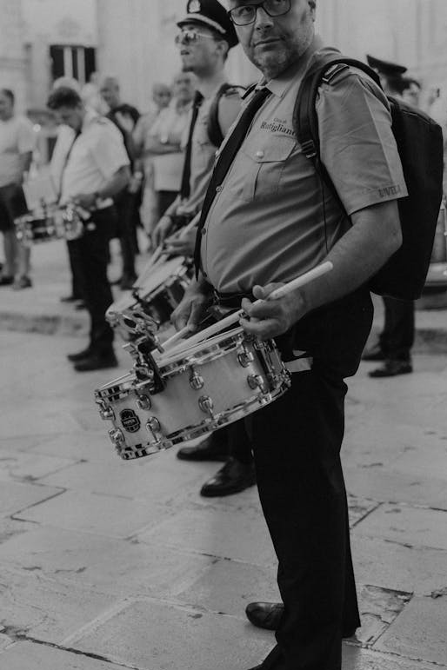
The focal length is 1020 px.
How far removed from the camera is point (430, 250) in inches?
95.9

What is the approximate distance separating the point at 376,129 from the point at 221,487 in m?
2.14

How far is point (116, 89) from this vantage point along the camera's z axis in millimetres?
10549

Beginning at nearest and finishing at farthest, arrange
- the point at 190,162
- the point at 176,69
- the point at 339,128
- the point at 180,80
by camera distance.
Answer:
the point at 339,128
the point at 190,162
the point at 180,80
the point at 176,69

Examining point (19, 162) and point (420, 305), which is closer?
point (420, 305)

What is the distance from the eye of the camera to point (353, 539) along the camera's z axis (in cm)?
360

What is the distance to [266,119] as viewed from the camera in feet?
8.17

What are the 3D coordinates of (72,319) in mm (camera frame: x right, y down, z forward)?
(-1204, -125, 8150)

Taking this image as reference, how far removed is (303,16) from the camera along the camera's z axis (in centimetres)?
246

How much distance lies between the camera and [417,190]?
7.82 ft

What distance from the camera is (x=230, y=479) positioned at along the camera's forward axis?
13.6 feet

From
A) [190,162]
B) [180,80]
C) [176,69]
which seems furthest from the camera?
[176,69]

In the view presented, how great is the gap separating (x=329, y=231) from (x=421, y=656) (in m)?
1.19

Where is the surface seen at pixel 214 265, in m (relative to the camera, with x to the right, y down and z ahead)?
(-0.02, -0.18, 2.57)

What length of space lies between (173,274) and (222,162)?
1.72 meters

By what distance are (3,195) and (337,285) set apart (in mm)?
7891

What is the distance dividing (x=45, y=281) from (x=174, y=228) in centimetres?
587

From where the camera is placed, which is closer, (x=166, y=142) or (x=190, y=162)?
(x=190, y=162)

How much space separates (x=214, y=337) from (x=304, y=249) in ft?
0.99

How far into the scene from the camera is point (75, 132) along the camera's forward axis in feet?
21.9

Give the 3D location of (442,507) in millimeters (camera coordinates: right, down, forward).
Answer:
(822, 646, 3906)

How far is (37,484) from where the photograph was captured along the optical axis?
14.4 ft

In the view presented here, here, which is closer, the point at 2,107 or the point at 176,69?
the point at 2,107
